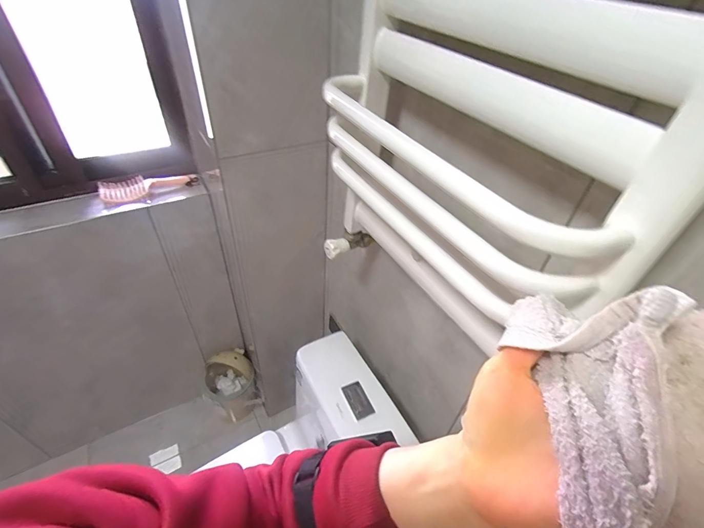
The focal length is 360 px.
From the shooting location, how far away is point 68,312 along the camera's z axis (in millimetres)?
994

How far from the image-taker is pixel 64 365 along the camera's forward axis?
3.542 feet

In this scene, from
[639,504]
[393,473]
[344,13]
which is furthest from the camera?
[344,13]

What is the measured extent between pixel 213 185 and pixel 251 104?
400 millimetres

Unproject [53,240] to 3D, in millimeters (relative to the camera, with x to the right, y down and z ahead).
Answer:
(-713, -57, 868)

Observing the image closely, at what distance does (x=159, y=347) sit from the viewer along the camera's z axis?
1224mm

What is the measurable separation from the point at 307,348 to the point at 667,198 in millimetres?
773

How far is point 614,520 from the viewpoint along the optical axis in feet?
0.502

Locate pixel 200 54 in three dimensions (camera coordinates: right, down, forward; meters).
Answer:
(-0.254, -0.353, 0.611)

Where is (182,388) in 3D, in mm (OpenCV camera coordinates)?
(-650, 479, 1397)

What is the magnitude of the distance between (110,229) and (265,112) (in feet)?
1.758

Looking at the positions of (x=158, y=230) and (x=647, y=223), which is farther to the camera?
(x=158, y=230)

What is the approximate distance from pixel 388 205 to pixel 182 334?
3.255ft

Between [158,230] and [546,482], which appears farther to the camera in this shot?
[158,230]

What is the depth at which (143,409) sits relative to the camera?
1349mm

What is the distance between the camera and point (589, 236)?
26.9 cm

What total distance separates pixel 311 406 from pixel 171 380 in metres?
0.709

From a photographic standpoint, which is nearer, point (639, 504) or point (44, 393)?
point (639, 504)

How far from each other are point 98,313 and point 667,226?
1234 mm

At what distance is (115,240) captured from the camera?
94.3cm

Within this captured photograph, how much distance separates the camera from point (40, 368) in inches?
41.26

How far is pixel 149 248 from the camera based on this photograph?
999mm

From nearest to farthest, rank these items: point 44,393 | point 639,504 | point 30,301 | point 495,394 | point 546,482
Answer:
point 639,504 < point 546,482 < point 495,394 < point 30,301 < point 44,393
